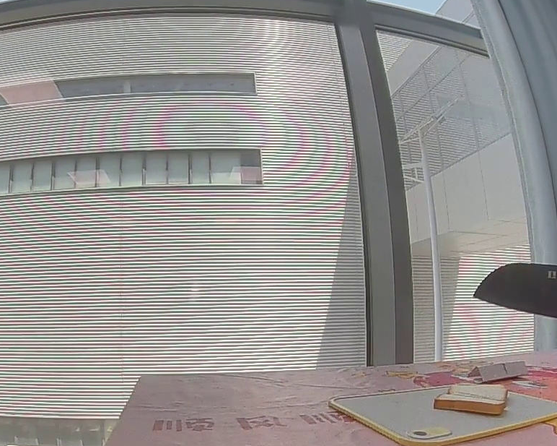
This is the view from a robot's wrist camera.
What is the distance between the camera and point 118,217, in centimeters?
It's 110.9 centimeters away.

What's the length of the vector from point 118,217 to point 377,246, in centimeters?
I'd say 81.7 centimeters.

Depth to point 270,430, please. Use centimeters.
The depth is 35.0 centimeters.

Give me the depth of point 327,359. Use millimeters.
Approximately 1181 millimeters.

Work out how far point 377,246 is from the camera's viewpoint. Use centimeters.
Its depth is about 120.7 centimeters.

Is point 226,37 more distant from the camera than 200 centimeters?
No.

